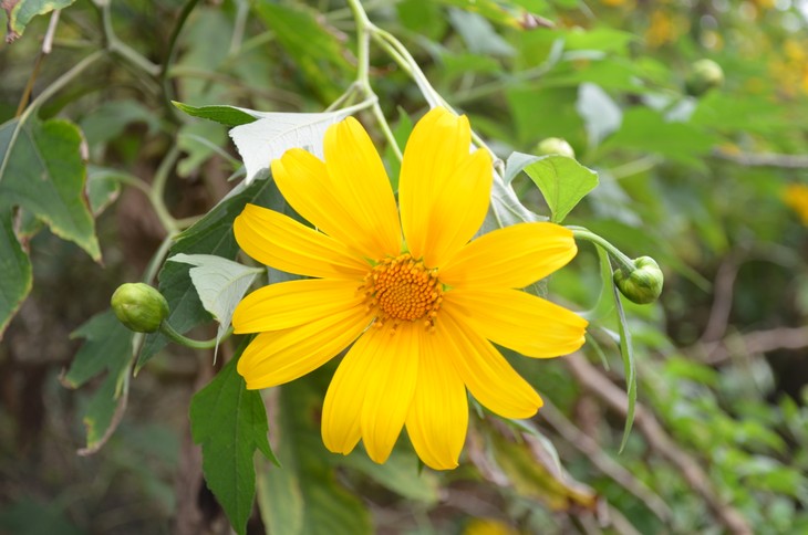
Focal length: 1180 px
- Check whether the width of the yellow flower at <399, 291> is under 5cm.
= no
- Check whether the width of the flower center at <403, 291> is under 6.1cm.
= yes
